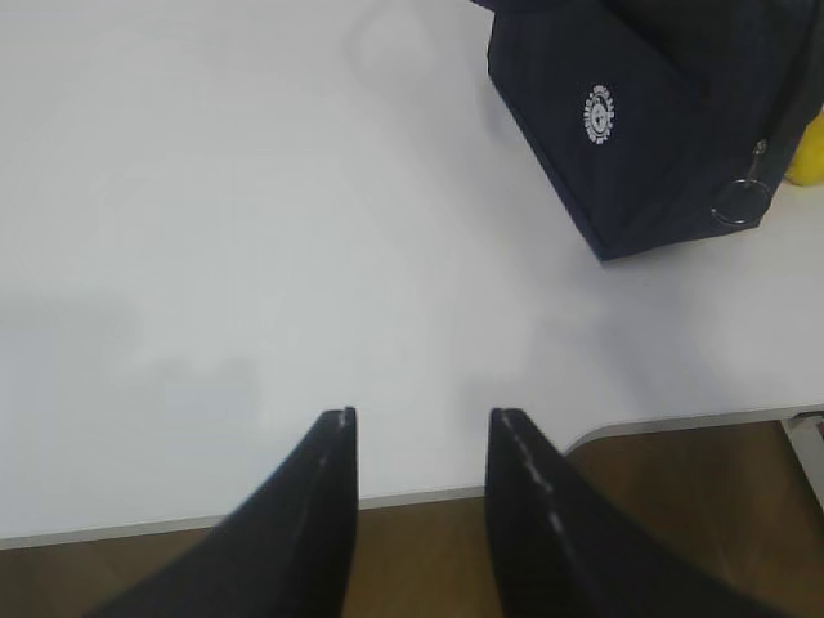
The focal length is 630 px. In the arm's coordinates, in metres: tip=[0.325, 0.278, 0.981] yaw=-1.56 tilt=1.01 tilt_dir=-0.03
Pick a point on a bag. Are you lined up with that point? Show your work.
Bag: at (657, 129)
Going straight down, the gripper lands: below the image
Error right in the image: about 0.124 m
Error up in the image: about 0.215 m
Image right, in the arm's axes = (cos(yaw), sin(yaw)) = (cos(-1.56), sin(-1.56)) = (0.011, -1.000)
Image up, in the arm's axes = (-sin(yaw), cos(yaw)) = (1.000, 0.011)
Move = error right * image right + error up * image up = 0.124 * (0.011, -1.000) + 0.215 * (1.000, 0.011) = (0.216, -0.122) m
New position = tip + move = (0.325, 0.278) + (0.216, -0.122) = (0.541, 0.156) m
Length of the move = sqrt(0.216^2 + (-0.122)^2) = 0.248 m
Lined up (within 0.02 m)? 0.248 >= 0.02, so no
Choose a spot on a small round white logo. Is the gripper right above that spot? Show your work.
Small round white logo: at (595, 115)
Going straight down, the gripper lands: below the image
Error right in the image: about 0.107 m
Error up in the image: about 0.253 m
Image right, in the arm's axes = (cos(yaw), sin(yaw)) = (cos(-1.56), sin(-1.56)) = (0.011, -1.000)
Image up, in the arm's axes = (-sin(yaw), cos(yaw)) = (1.000, 0.011)
Move = error right * image right + error up * image up = 0.107 * (0.011, -1.000) + 0.253 * (1.000, 0.011) = (0.254, -0.104) m
New position = tip + move = (0.325, 0.278) + (0.254, -0.104) = (0.579, 0.174) m
Length of the move = sqrt(0.254^2 + (-0.104)^2) = 0.274 m
Lined up (within 0.02 m)? 0.274 >= 0.02, so no
